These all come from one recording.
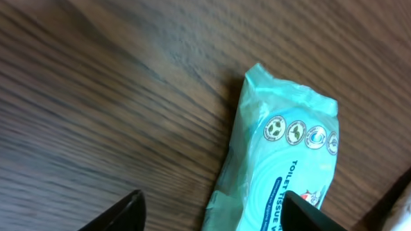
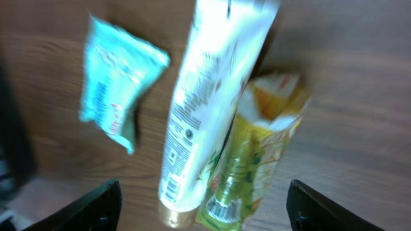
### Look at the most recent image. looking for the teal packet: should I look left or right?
left

